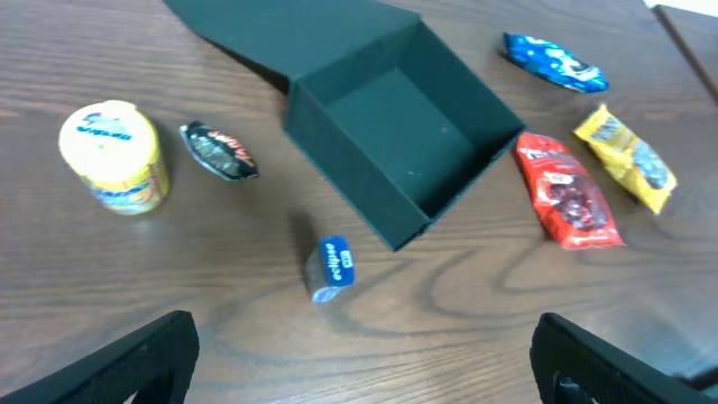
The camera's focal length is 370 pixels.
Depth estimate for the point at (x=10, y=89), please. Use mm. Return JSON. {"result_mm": 323}
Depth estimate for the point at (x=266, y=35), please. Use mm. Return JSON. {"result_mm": 427}
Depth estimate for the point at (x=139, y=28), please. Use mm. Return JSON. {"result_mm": 390}
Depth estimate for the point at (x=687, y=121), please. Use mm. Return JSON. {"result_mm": 691}
